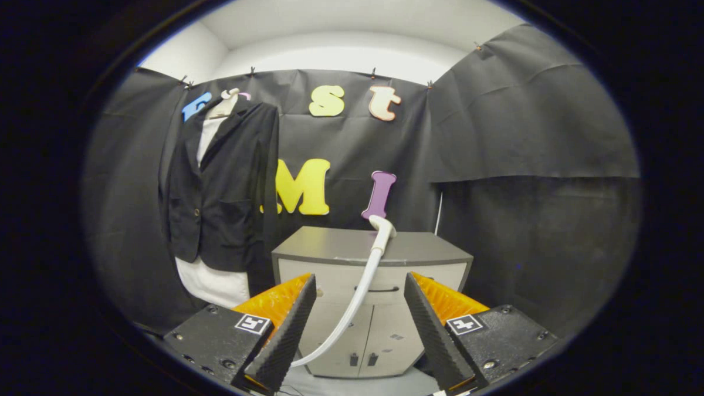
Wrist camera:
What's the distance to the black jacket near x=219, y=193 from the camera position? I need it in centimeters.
43.9 centimeters
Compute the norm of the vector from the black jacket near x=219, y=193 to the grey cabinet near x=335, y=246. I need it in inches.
14.8 inches
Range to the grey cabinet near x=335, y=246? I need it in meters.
0.487 meters
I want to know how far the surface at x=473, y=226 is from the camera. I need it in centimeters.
65.9 centimeters
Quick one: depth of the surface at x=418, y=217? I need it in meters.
0.939 meters
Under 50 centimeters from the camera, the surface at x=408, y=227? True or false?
False
